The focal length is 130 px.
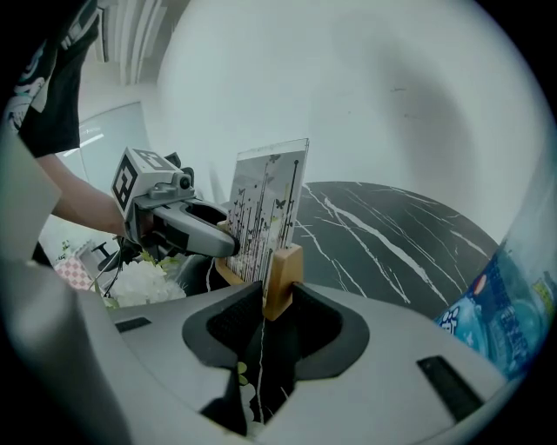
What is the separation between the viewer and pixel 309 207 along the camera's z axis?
0.302 meters

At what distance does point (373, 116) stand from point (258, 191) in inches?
16.74

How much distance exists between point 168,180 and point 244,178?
0.110 meters

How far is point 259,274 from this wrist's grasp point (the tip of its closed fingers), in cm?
1.1

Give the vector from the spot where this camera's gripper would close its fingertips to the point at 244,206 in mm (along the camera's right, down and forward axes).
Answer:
(-26, -67, 22)

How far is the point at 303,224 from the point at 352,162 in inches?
12.14

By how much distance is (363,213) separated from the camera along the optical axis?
23.1 cm

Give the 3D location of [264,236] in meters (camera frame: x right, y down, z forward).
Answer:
(-0.013, 0.015, 0.118)

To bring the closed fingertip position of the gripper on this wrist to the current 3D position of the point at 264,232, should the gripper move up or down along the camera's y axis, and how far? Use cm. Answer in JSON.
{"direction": "up", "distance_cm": 4.2}

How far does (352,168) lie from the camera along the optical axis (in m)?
0.385

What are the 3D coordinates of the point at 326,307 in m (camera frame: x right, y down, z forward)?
(0.028, 0.051, 0.066)

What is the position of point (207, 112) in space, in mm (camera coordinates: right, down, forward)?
(-481, -738, 681)

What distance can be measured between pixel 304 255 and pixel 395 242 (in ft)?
0.439

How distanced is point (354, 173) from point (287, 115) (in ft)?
1.086

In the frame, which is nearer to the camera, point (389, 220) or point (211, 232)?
point (211, 232)

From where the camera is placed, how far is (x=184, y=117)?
35.07 inches

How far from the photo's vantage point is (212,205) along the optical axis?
18.1 cm

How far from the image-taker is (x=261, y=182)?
0.118 meters

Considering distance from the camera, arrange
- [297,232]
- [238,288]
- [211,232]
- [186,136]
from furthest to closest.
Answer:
[186,136] → [297,232] → [211,232] → [238,288]

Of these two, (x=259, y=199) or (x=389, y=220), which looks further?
(x=389, y=220)

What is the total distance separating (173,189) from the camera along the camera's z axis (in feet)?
0.455

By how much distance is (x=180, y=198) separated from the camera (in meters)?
0.151

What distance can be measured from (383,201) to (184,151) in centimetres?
175.6

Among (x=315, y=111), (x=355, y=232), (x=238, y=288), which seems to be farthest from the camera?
(x=315, y=111)

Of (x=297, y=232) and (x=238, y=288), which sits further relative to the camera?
(x=297, y=232)

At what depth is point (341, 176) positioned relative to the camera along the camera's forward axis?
421mm

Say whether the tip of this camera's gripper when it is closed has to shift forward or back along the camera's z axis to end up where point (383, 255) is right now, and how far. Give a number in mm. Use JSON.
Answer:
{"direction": "forward", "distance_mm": 32}
